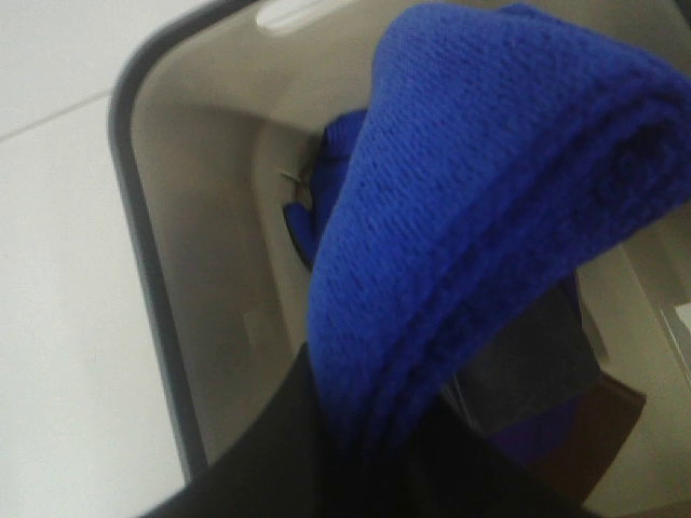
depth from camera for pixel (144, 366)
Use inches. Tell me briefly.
The camera is separated from pixel (144, 366) by 18.7in.
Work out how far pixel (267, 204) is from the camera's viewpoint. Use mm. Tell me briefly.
The camera sees pixel (267, 204) at a depth of 403mm.
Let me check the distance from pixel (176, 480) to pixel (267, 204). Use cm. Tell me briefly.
The segment joining pixel (176, 480) and pixel (267, 204) has a length of 24.6cm.
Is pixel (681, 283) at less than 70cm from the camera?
Yes
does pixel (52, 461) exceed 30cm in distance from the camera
Yes
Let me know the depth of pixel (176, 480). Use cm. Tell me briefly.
Pixel (176, 480) is at a depth of 45.3cm.
